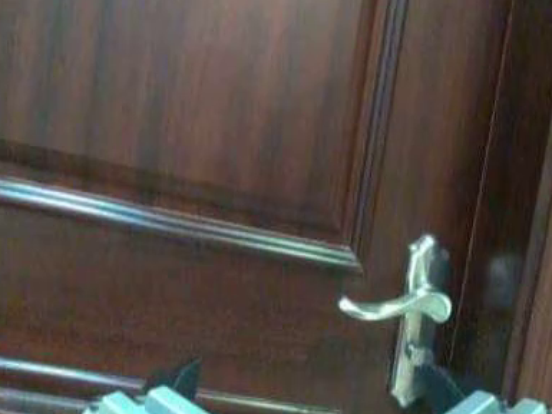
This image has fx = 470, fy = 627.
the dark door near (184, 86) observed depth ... 18.2 in
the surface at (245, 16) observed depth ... 18.1 in
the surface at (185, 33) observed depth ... 17.9 in
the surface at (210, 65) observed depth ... 18.2 in
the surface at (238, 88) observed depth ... 18.4 in
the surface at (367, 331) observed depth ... 20.2 in
